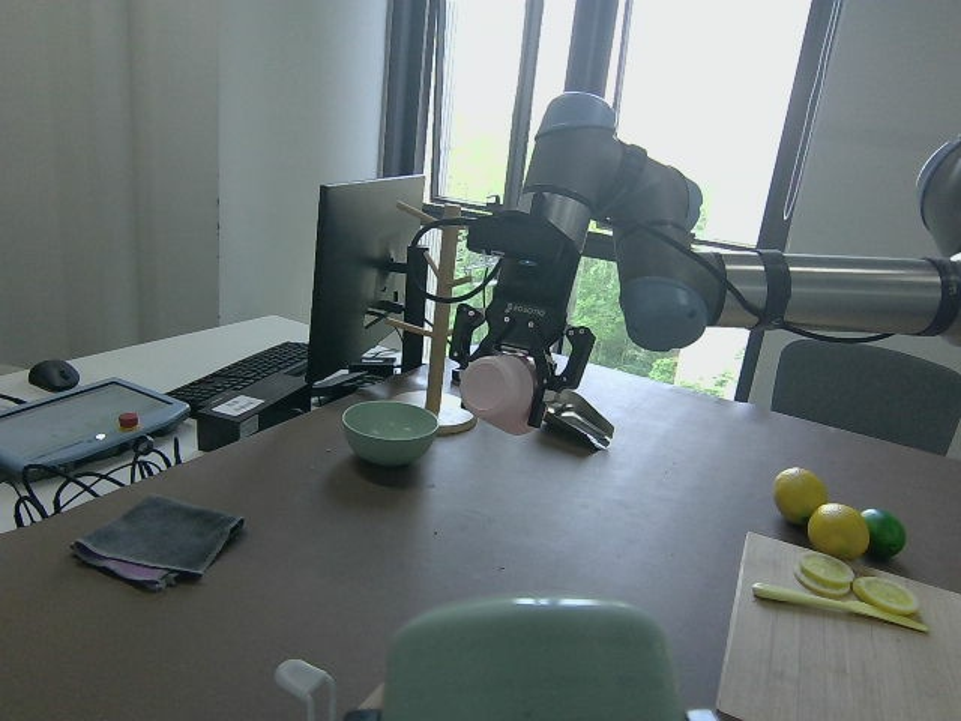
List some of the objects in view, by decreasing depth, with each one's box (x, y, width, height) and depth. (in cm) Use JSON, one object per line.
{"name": "black keyboard", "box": [167, 341, 141, 75], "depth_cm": 155.3}
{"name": "black computer monitor", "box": [306, 176, 120, 209], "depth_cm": 124.9}
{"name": "metal scoop", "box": [545, 389, 69, 60], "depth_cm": 115.4}
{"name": "green bowl", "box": [342, 401, 96, 65], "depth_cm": 102.2}
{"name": "yellow lemon", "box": [773, 467, 56, 59], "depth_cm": 91.4}
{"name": "green lime", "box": [860, 508, 47, 52], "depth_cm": 85.0}
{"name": "yellow lemon", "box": [808, 503, 61, 57], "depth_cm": 82.9}
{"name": "lemon slice", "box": [797, 551, 57, 42], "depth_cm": 78.6}
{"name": "lemon slice", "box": [853, 577, 66, 39], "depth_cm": 74.7}
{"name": "yellow knife", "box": [752, 583, 176, 49], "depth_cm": 73.8}
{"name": "gray cloth", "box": [72, 496, 171, 94], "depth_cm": 72.9}
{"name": "wooden cutting board", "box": [716, 533, 245, 188], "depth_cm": 64.4}

